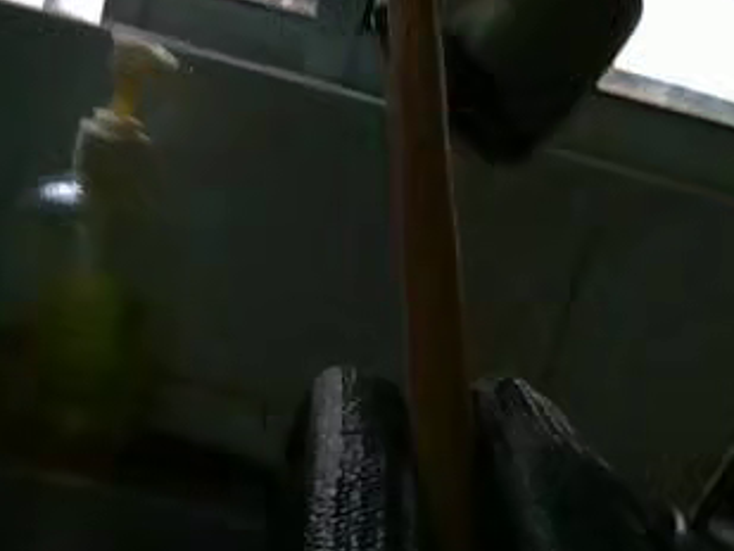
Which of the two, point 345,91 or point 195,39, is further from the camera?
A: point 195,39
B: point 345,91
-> A: point 195,39
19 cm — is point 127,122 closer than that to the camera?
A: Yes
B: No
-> B: No
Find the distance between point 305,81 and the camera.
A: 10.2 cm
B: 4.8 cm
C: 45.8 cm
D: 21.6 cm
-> C: 45.8 cm
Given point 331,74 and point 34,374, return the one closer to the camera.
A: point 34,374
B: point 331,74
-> A: point 34,374
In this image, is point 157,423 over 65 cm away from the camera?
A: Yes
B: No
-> B: No
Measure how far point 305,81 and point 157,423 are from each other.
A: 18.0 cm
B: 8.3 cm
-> A: 18.0 cm
